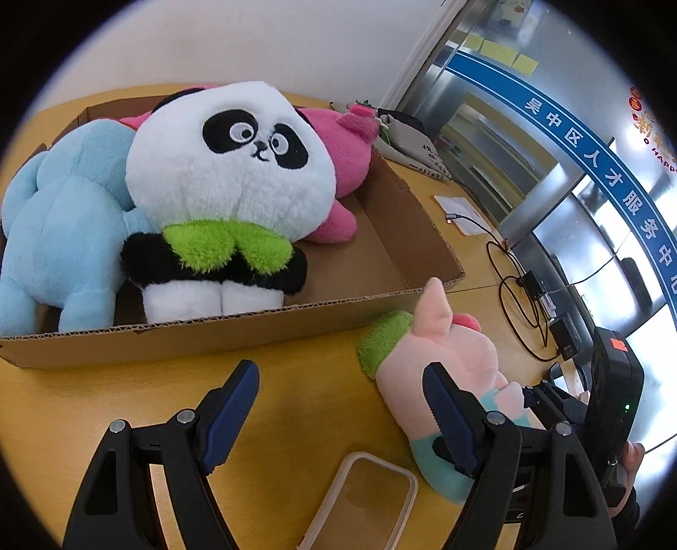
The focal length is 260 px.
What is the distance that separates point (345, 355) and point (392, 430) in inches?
3.11

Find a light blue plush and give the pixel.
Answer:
(59,220)

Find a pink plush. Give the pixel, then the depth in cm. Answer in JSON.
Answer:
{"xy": [343, 157], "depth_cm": 25.2}

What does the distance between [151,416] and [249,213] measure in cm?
15.2

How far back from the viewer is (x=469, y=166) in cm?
69.2

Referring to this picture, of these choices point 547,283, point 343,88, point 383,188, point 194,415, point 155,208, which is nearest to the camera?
point 194,415

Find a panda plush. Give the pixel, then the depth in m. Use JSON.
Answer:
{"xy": [220, 169], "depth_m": 0.120}

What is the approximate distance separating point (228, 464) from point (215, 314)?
10.3 cm

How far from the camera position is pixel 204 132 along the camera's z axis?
0.113 m

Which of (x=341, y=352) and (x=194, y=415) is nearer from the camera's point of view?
(x=194, y=415)

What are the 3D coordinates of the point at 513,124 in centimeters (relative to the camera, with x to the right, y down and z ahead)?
(50.7, -48.0, 51.8)

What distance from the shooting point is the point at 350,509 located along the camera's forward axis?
14.1 cm

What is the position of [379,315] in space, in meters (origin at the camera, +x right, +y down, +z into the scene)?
(0.034, 0.024, 0.220)

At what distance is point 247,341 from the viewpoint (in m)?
0.165

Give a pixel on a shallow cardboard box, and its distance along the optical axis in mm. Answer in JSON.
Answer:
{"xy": [237, 330], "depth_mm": 136}

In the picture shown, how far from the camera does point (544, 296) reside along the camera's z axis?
488 mm

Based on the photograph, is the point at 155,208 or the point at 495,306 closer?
the point at 155,208

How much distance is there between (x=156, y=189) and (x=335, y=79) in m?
0.852

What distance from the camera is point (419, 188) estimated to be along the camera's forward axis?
517mm

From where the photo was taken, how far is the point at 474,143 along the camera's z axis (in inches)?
25.92

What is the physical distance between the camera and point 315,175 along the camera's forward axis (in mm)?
163

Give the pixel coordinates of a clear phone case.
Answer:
[364, 499]
